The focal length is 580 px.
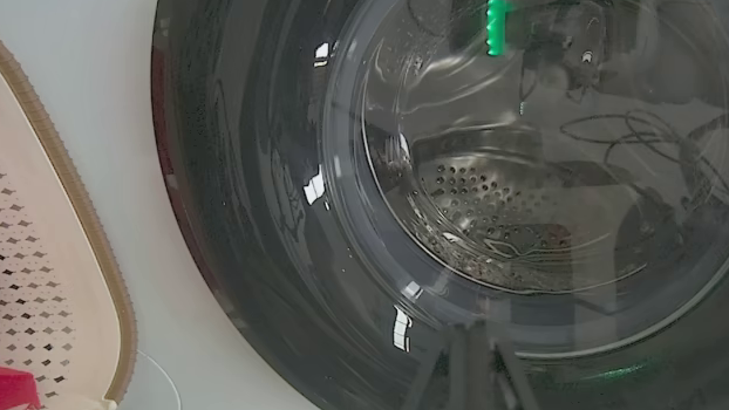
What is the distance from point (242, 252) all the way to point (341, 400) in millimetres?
127

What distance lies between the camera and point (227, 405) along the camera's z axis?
1.635ft

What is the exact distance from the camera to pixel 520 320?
0.40 m

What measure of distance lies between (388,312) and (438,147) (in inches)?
4.83

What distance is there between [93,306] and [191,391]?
0.353 feet

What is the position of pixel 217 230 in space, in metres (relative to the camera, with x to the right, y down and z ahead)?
(-0.090, 0.017, 0.387)

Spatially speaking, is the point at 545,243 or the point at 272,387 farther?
the point at 272,387

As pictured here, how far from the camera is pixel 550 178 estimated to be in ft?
1.19

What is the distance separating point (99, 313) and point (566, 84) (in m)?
0.37

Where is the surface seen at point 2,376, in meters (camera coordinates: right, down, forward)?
(-0.238, 0.116, 0.425)

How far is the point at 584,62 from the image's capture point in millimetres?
334

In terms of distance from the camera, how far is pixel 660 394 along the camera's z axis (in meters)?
0.35

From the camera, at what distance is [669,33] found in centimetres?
30.8

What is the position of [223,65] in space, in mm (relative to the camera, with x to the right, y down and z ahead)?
(-77, -79, 352)

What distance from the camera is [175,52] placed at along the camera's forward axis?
0.36 metres

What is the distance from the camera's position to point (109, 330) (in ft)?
1.50

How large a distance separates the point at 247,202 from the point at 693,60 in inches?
11.10

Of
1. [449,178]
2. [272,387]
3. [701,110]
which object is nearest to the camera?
[701,110]

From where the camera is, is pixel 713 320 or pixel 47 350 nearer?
pixel 713 320

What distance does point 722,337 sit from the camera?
13.02 inches

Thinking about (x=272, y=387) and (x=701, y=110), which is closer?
(x=701, y=110)

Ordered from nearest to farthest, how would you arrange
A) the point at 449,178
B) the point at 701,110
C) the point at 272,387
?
the point at 701,110
the point at 449,178
the point at 272,387

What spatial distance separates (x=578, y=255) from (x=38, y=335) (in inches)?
15.44
